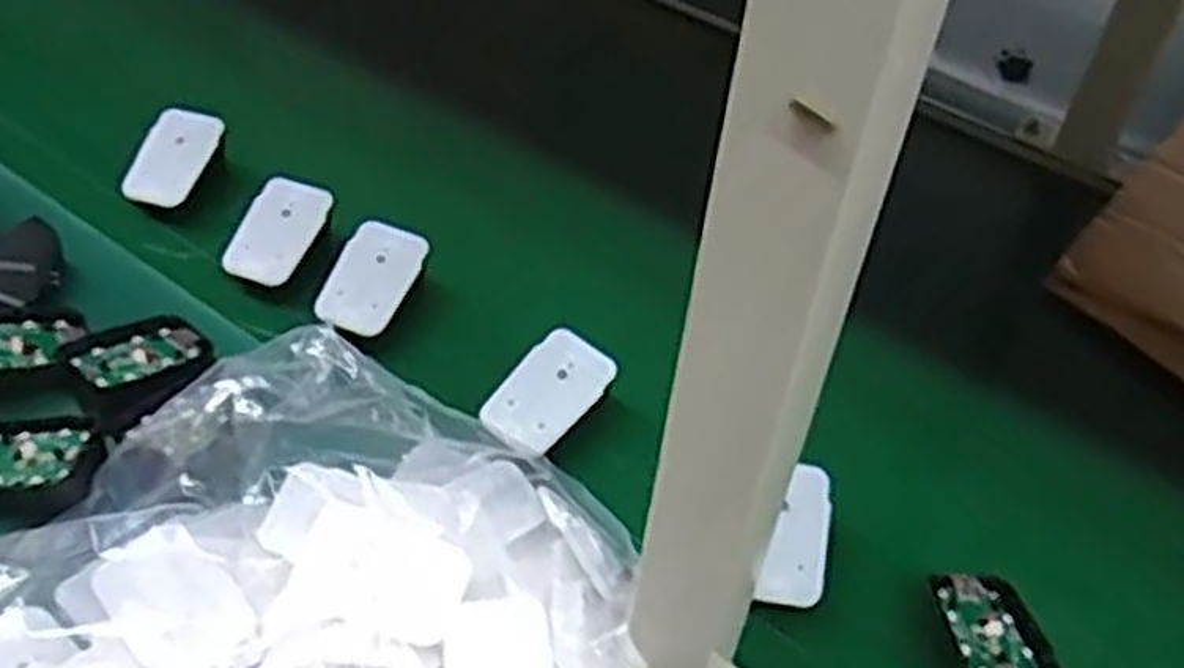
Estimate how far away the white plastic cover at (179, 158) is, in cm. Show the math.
Edges: (197, 111), (147, 205)
Actual size ≈ 6.6 cm
Size in pixels = √((197 - 147)² + (205 - 111)²) = 106 px
Focal length ≈ 1110 px
Distance from the camera = focal length · actual size / size in pixels = 1110 · 6.6 / 106 = 69.1 cm
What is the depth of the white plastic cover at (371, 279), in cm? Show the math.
Edges: (401, 228), (345, 331)
Actual size ≈ 6.6 cm
Size in pixels = √((401 - 345)² + (331 - 228)²) = 117 px
Distance from the camera = focal length · actual size / size in pixels = 1110 · 6.6 / 117 = 62.6 cm
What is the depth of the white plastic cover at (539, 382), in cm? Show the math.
Edges: (591, 345), (509, 438)
Actual size ≈ 6.4 cm
Size in pixels = √((591 - 509)² + (438 - 345)²) = 124 px
Distance from the camera = focal length · actual size / size in pixels = 1110 · 6.4 / 124 = 57.3 cm
